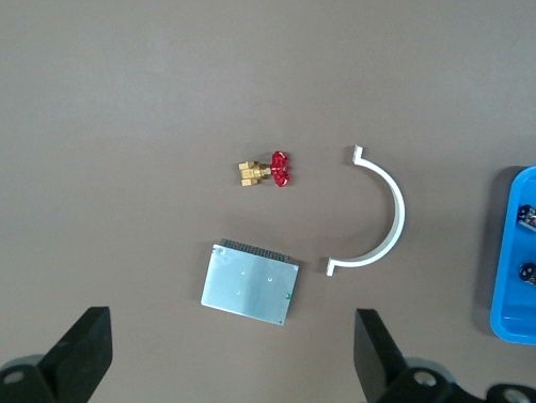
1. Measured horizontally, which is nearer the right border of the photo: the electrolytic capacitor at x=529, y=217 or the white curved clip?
The electrolytic capacitor
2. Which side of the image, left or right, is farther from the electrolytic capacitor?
Left
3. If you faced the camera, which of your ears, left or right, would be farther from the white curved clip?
Right
